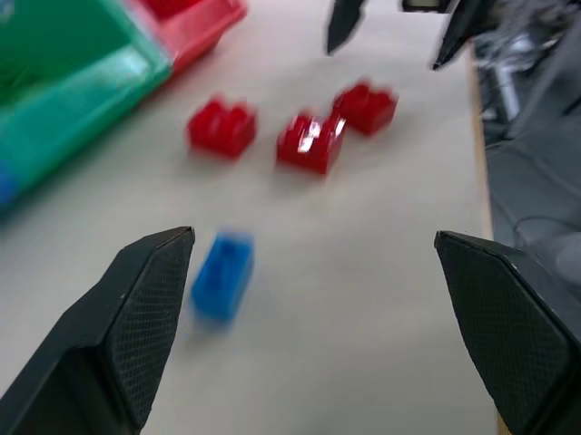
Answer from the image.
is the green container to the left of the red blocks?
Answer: yes, it's to the left of them.
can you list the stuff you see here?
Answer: a blue block, three red blocks, a green bin, a red bin, a pale table and dark gripper fingers.
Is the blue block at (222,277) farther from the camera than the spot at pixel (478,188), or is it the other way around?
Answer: the spot at pixel (478,188)
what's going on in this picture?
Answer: a gripper's two dark jaws are over a pale table with a blue block and three red blocks on it, and there are green and red bins in the top left.
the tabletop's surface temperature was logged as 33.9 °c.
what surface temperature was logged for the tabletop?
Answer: it was logged as 33.9 °c.
